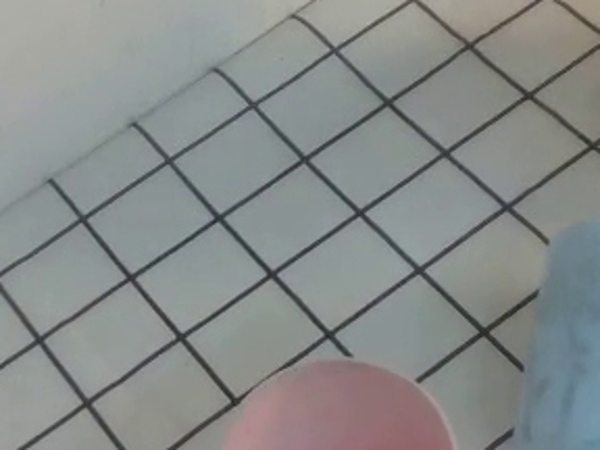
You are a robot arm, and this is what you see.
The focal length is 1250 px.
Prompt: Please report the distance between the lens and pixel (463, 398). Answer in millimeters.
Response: 521

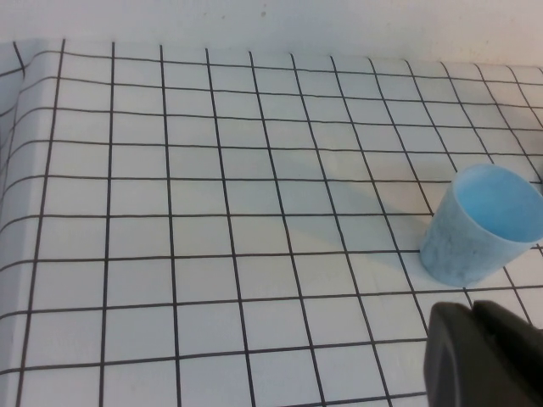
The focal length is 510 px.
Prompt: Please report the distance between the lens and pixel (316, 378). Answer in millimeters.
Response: 381

